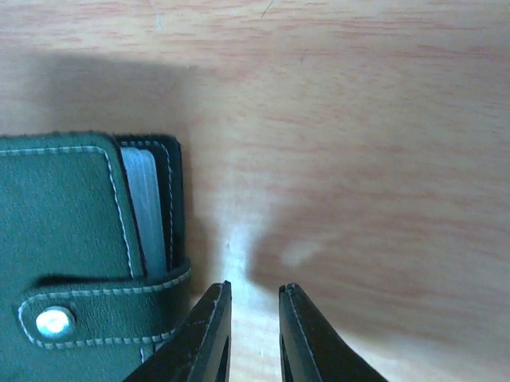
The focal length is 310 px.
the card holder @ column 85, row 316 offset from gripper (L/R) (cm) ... 4.8 left
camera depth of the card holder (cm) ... 8.8
